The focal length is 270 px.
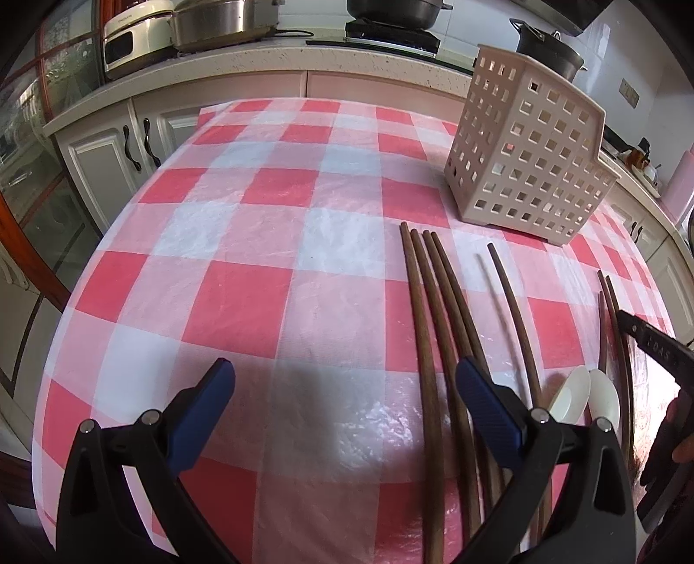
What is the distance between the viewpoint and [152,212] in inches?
7.19

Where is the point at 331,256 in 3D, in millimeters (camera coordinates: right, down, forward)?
(-9, -19, 171)

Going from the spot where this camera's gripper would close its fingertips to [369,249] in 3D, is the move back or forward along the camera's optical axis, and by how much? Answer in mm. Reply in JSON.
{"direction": "forward", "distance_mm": 47}

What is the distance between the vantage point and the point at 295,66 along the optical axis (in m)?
0.306

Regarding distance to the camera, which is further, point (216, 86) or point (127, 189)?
point (127, 189)

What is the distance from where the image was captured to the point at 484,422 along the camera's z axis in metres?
0.081

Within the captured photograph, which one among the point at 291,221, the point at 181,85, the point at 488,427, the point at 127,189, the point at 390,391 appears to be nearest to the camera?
the point at 488,427

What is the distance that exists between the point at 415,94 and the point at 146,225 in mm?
419

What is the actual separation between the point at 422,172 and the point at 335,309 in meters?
0.182

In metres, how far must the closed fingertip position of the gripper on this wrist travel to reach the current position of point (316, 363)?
0.015

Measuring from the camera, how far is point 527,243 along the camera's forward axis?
0.208m

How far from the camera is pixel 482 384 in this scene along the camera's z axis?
0.087 m

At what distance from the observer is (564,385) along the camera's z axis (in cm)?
11.7

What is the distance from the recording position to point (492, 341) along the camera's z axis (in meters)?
0.147

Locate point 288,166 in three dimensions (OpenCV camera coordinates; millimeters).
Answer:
(-54, -111, 229)

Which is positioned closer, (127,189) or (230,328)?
(230,328)

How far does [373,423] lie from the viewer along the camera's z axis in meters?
0.116

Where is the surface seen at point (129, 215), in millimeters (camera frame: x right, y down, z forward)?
(-198, -64, 179)

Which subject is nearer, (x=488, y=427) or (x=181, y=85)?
(x=488, y=427)

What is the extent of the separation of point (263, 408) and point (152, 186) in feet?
0.782

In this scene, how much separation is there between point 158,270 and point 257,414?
0.118 m

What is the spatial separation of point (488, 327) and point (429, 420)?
72 millimetres

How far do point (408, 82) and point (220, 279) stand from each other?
40.0 cm

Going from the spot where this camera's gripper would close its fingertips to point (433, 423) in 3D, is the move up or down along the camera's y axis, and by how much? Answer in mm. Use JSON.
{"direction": "down", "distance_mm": 35}

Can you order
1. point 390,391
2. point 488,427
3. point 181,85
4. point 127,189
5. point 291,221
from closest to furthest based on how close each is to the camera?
point 488,427
point 390,391
point 291,221
point 181,85
point 127,189

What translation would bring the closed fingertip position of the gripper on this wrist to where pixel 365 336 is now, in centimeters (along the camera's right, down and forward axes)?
(1.1, -0.8, 1.2)

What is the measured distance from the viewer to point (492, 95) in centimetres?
13.7
